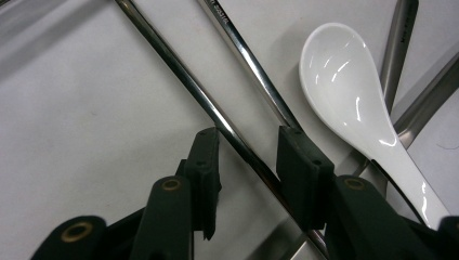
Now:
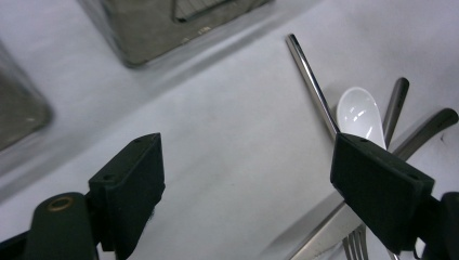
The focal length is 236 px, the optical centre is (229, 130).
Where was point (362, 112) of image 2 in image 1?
[343, 64]
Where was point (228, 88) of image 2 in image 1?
[116, 58]
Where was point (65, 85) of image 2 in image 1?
out of view
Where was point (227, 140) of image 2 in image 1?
[121, 145]
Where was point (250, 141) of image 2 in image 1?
[161, 140]
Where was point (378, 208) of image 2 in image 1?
on the gripper
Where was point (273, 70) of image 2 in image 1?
[192, 17]
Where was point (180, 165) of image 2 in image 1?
[41, 200]
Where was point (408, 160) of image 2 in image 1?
[423, 126]
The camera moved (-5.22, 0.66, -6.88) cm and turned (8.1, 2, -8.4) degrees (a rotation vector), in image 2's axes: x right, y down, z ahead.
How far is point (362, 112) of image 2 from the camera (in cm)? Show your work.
In image 1: (343, 64)
Lens distortion: small
Without the rotation = (343, 64) rotated by (-8.1, -2, 8.4) degrees = (336, 115)
Parallax in x = 336 - 362 = -26 px
Pixels from centre = 336 - 229 = 107 px
Depth = (focal length * move right - pixels from centre * move ahead) / parallax = (236 * (-5.22) - 107 * (-6.88)) / (-26) = (-1231.92 - (-736.16)) / (-26) = -495.76 / (-26) = 19.1 cm
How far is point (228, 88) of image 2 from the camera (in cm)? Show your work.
In image 1: (116, 58)
Lens distortion: small
Without the rotation = (116, 58) rotated by (-8.1, -2, 8.4) degrees = (119, 76)
Parallax in x = 119 - 228 = -109 px
Pixels from centre = 119 - 229 = -110 px
Depth = (focal length * move right - pixels from centre * move ahead) / parallax = (236 * (-5.22) - (-110) * (-6.88)) / (-109) = (-1231.92 - 756.8) / (-109) = -1988.72 / (-109) = 18.2 cm
